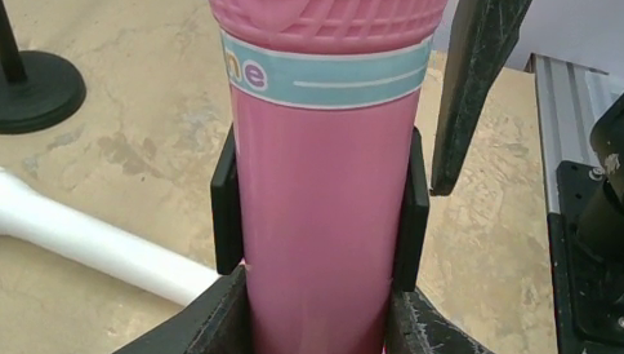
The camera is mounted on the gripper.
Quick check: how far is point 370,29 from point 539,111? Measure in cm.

59.1 cm.

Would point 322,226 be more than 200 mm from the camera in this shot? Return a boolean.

False

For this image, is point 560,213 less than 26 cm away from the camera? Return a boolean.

False

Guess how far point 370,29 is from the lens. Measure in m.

0.079 m.

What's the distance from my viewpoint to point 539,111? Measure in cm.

61.2 cm.

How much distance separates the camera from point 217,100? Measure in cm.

56.9 cm.

